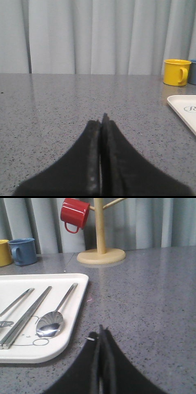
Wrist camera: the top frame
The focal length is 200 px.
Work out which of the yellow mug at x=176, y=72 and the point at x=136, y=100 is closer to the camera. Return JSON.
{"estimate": "point at x=136, y=100"}

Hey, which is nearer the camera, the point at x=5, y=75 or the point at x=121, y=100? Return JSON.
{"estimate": "point at x=121, y=100"}

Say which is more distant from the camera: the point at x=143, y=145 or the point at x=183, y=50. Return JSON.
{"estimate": "point at x=183, y=50"}

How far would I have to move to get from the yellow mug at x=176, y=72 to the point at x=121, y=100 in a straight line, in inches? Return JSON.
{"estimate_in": 8.2}

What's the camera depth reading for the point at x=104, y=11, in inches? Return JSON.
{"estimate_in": 25.3}

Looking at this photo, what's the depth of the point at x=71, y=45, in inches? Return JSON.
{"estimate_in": 26.9}

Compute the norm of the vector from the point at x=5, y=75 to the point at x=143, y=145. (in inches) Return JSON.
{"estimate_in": 22.6}

